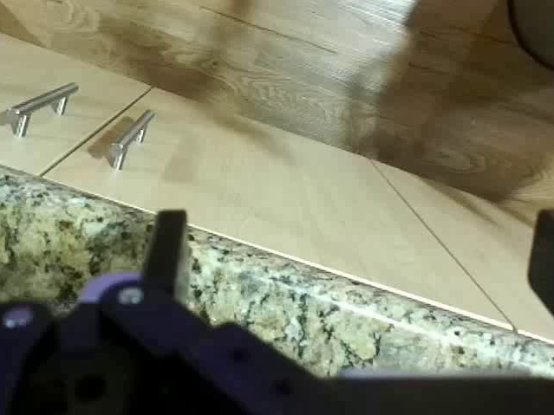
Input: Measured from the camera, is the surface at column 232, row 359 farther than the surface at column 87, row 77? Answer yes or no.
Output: No.
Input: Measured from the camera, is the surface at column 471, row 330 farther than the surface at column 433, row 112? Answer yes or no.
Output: No.
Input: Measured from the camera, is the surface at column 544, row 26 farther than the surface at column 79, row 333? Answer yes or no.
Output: Yes.
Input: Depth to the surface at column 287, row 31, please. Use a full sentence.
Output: Seen from the camera, the surface at column 287, row 31 lies at a depth of 103.3 cm.
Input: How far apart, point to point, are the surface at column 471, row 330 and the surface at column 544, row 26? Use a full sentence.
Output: The estimated distance from the surface at column 544, row 26 to the surface at column 471, row 330 is 70.7 cm.
